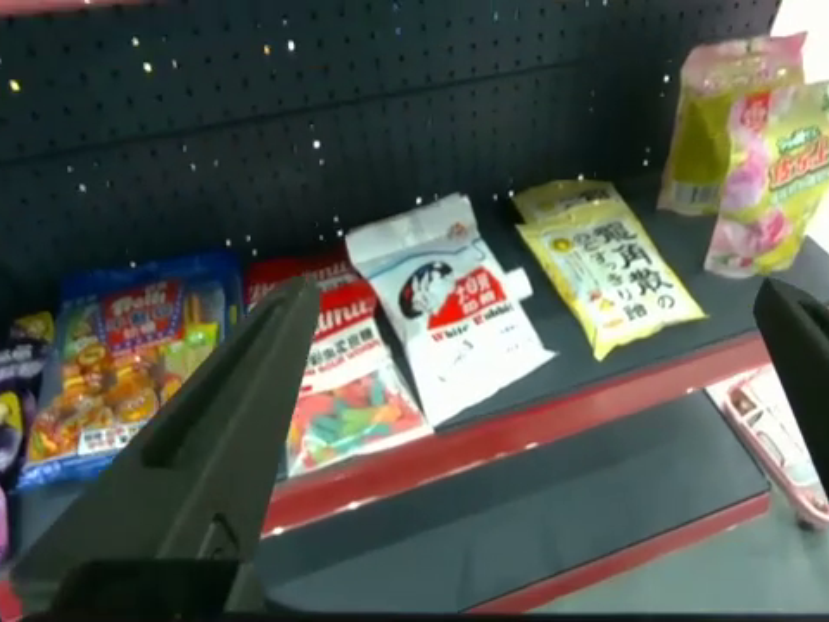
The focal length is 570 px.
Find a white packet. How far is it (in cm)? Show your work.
Position in the image: (420, 253)
Edge pixels: (395, 328), (501, 269)
Size in the image = √((501 − 395)² + (328 − 269)²) = 121 px
True size ≈ 12.3 cm
Distance from the camera = focal length × true size / size in the image = 570 × 12.3 / 121 = 57.9 cm
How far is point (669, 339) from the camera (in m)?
0.578
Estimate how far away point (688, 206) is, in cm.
70.5
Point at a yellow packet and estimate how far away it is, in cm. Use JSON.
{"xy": [624, 292], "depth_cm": 58.7}
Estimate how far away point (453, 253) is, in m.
0.590
